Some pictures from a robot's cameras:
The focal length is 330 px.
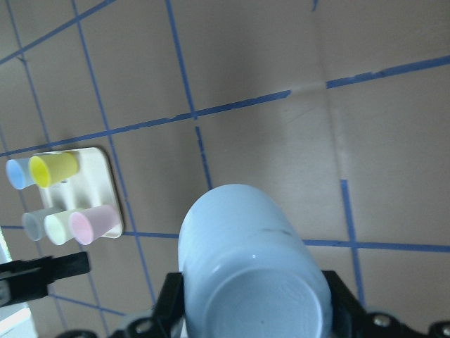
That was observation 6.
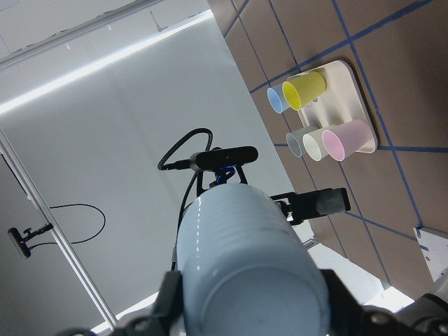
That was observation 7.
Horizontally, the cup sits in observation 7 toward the right.
